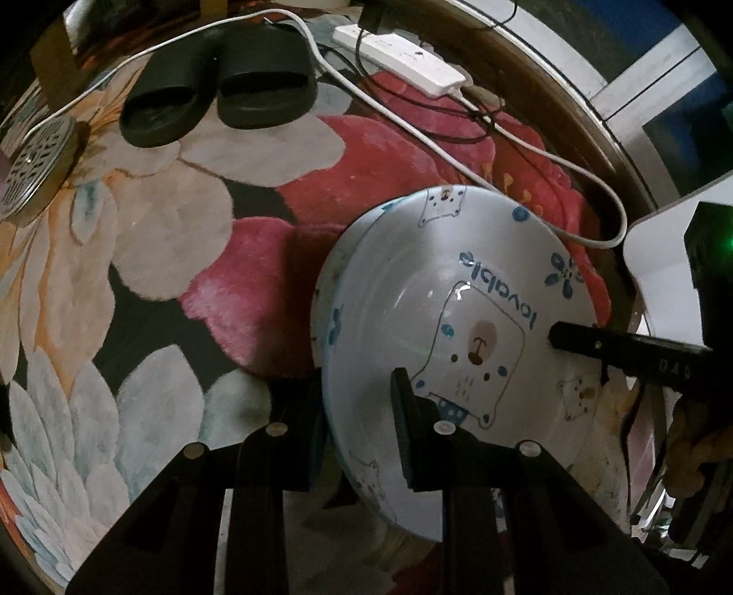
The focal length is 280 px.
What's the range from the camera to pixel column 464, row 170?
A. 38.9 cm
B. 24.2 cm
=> B
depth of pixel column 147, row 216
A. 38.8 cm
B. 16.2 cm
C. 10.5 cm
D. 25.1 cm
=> B
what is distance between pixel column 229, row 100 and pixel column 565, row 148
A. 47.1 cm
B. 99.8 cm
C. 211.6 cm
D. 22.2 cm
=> A
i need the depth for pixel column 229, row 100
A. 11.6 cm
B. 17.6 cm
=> B
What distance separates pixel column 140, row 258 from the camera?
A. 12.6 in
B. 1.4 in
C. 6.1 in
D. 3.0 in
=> C
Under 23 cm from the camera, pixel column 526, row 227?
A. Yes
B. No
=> A
